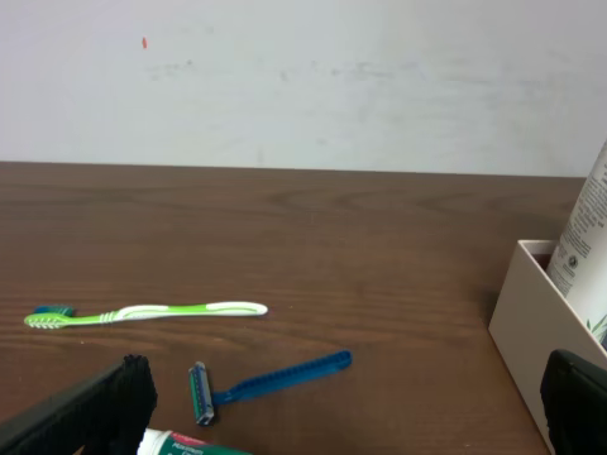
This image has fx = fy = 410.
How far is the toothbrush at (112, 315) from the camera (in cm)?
32.7
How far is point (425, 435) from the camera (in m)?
0.266
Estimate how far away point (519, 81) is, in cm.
57.3
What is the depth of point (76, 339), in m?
0.316
